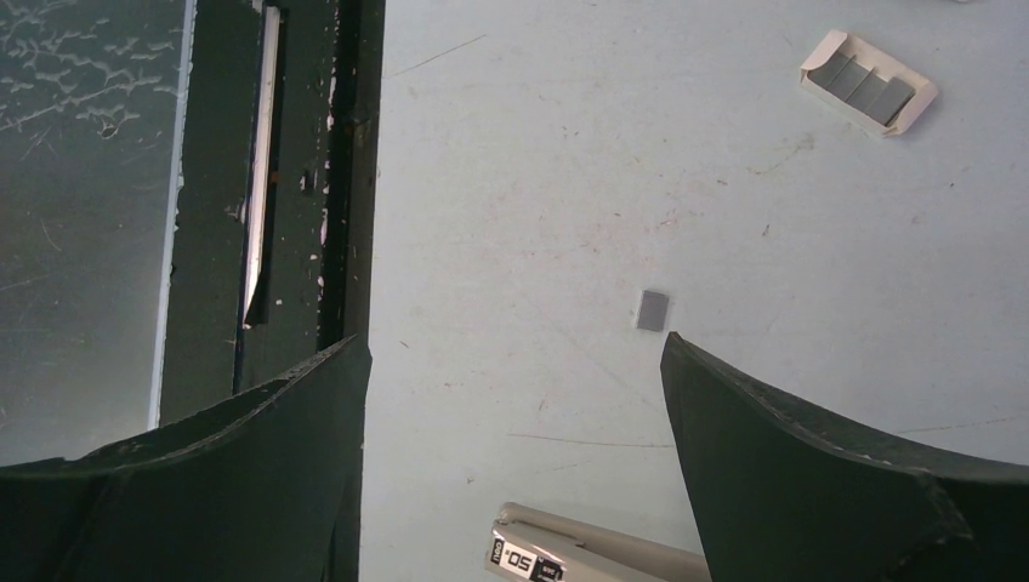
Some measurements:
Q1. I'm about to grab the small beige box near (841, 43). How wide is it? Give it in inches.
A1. That'd be about 1.5 inches.

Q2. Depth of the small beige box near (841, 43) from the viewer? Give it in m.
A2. 0.282 metres.

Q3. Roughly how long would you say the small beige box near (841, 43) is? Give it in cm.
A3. Roughly 6.6 centimetres at its longest.

